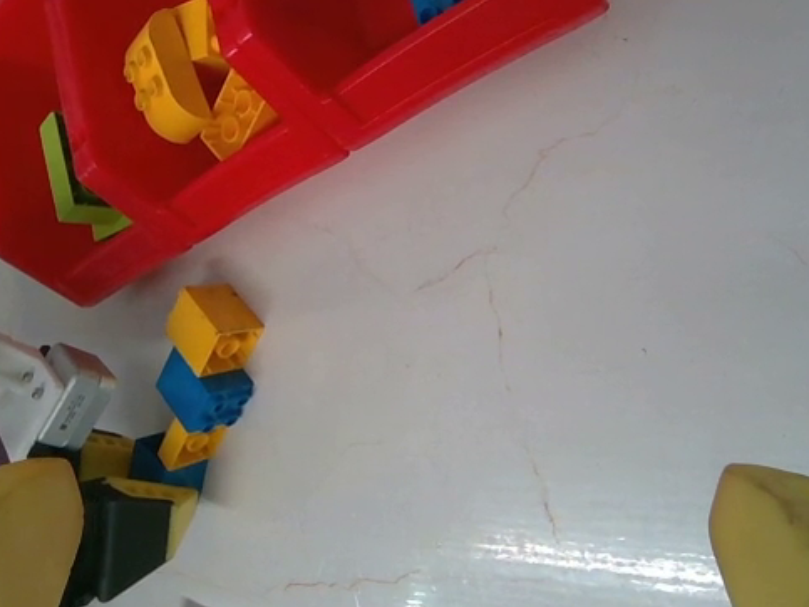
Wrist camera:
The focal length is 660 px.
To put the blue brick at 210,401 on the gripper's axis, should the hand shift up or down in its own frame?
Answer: Down.
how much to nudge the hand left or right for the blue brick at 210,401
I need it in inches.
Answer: Left: 3.8 inches.
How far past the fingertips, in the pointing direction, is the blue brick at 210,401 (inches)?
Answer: 8.2 inches.
